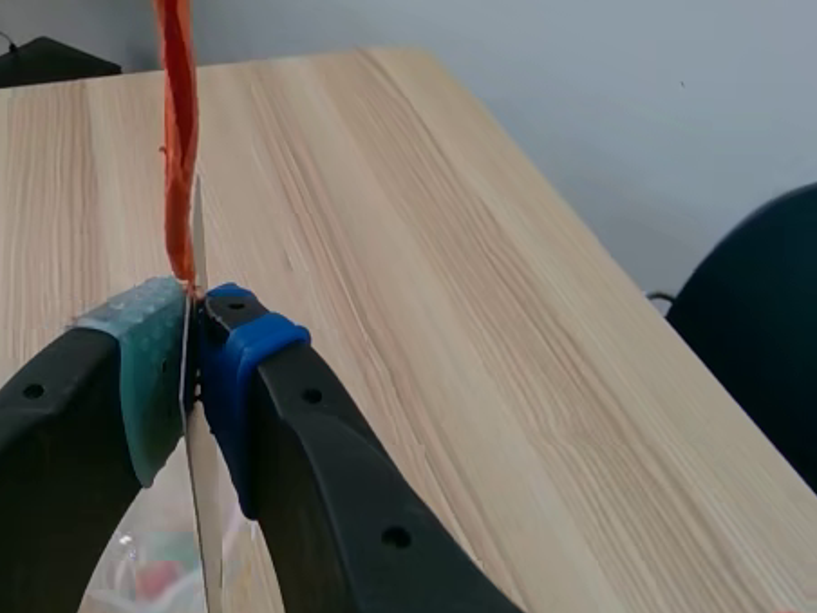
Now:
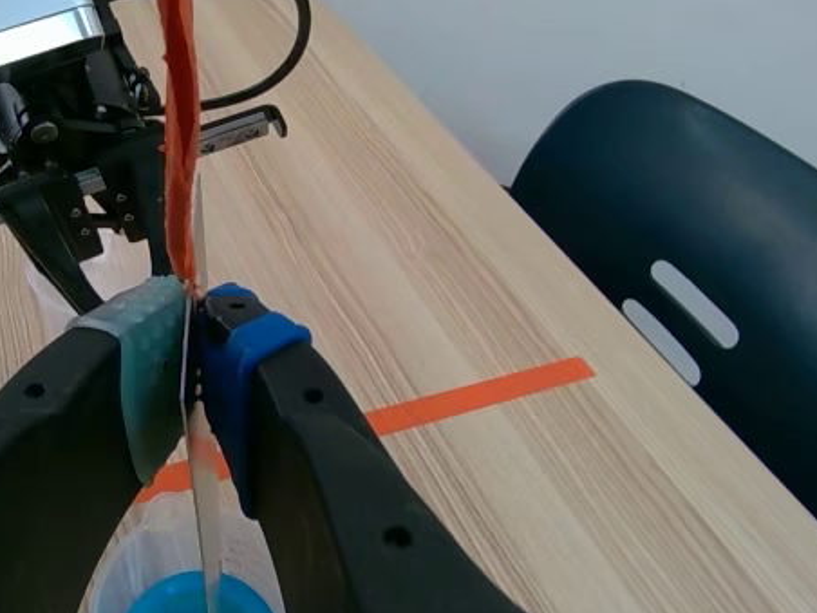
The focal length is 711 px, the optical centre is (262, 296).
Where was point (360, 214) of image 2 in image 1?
[479, 362]
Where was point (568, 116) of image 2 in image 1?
[757, 220]
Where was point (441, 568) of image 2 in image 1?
on the gripper
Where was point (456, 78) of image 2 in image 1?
[598, 137]
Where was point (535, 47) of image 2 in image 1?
[702, 105]
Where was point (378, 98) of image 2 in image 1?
[505, 191]
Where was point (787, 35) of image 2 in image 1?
out of view
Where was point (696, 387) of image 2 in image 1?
out of view
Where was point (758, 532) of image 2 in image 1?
out of view
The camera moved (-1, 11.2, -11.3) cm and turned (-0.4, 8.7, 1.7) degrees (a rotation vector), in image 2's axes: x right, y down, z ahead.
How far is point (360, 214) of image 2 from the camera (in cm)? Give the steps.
Same point in image 1: (479, 362)
Lens distortion: small
With the camera's turn undone = (479, 362) rotated by (0.4, -8.7, -1.7) degrees = (367, 350)
Shift in y = 350 − 214 = 136 px
Pixels from centre = 350 − 296 = 54 px
Depth = (focal length × move down − pixels from centre × move ahead) ÷ shift = (711 × 11.2 − 54 × (-11.3)) ÷ 136 = (7963.2 − (-610.2)) ÷ 136 = 8573.4 ÷ 136 = 63.0 cm
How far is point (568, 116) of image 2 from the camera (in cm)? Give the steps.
Same point in image 1: (757, 220)
Lens distortion: too large to triangulate
Depth by eye ≈ 73.8 cm
